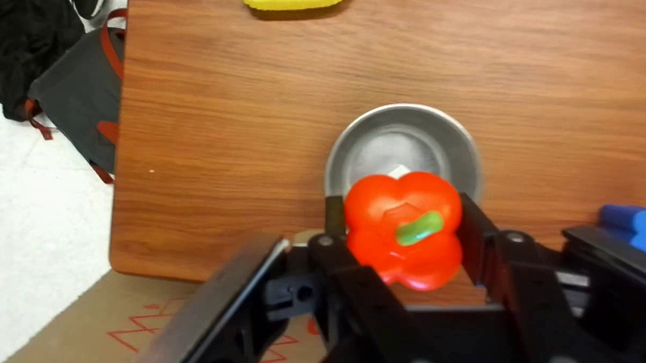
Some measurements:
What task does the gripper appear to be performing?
Moving a toy pepper at a bowl.
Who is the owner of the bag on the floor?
The photo cannot show this.
what is distance of the spot at pixel 224,82 to the camera
Report lengths in inches. Number only.
14.0
Answer this for the image: the metal bowl @ 344,150 closer to the camera than the pepper @ 379,252?
No.
Would you say the spot at pixel 570,72 lies more than 20 in from where the camera is?
No.
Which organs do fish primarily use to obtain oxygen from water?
Fish primarily use their gills to obtain oxygen from water.
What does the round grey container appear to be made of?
The round grey container appears to be made of metal.
